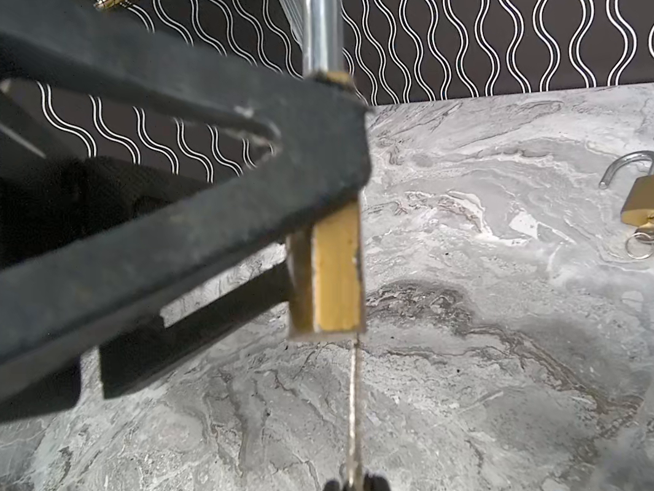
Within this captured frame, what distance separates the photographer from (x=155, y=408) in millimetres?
390

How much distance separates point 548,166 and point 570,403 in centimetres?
23.9

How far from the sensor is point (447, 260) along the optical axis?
0.354 meters

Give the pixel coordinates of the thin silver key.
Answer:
(353, 414)

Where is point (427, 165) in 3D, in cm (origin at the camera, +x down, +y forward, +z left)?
(-8.9, 49.3, -12.1)

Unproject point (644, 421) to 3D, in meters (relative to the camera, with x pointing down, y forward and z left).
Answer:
(0.085, 0.196, -0.163)

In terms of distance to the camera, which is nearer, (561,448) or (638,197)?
(561,448)

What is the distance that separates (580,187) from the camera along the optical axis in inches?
13.49

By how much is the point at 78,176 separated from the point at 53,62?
6.9 cm

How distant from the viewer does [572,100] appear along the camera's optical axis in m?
0.451

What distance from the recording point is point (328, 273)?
71 mm

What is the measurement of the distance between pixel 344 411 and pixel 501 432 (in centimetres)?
10.9

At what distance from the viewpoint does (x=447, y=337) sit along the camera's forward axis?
293mm

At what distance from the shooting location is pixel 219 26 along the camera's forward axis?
0.699m

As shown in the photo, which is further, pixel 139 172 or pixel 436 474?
pixel 436 474

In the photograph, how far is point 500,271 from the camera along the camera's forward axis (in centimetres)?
31.6

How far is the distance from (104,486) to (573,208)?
0.445 m
